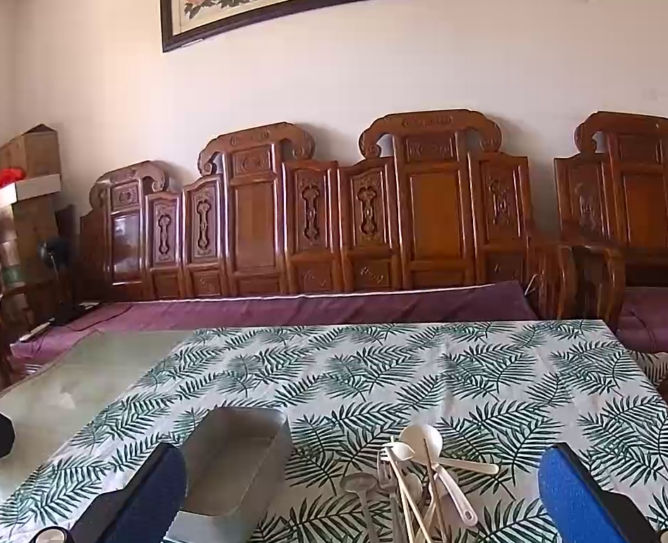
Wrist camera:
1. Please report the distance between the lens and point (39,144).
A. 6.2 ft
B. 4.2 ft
A. 6.2 ft
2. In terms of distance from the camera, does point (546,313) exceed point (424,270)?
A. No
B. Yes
A. No
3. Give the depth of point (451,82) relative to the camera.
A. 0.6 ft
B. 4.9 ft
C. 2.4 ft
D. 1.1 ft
B. 4.9 ft
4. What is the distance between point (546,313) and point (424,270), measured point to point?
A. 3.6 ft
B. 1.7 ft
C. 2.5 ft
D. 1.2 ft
B. 1.7 ft
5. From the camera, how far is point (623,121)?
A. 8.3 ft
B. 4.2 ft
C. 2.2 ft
B. 4.2 ft
